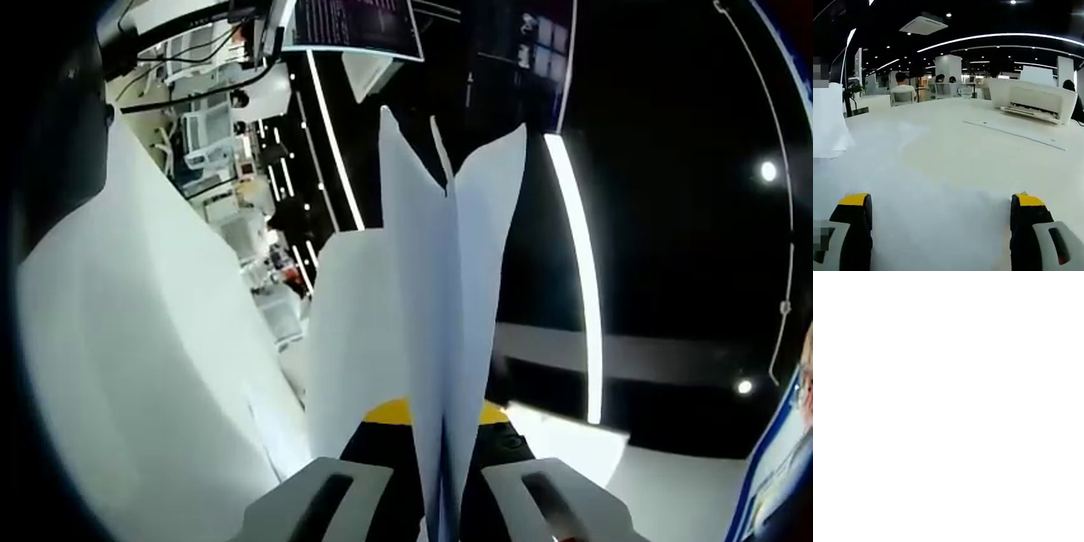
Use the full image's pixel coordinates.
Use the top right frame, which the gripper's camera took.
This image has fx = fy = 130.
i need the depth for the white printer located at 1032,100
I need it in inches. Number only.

19.4

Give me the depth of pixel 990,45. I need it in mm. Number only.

4097

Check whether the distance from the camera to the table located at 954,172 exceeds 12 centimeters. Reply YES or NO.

YES

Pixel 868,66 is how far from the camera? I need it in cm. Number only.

428.8

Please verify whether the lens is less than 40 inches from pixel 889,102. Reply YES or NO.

NO

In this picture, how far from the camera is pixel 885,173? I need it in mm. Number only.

153

